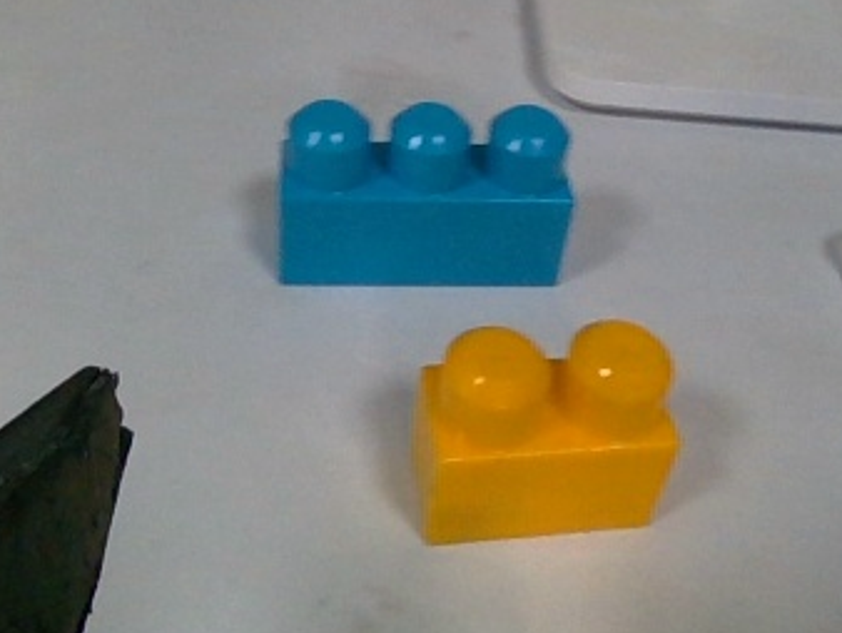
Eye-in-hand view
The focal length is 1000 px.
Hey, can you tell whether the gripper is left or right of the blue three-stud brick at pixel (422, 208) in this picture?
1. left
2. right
2. right
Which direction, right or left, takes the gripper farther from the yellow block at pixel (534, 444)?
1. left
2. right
1. left
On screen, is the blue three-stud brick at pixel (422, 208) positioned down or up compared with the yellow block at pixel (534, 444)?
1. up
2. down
1. up
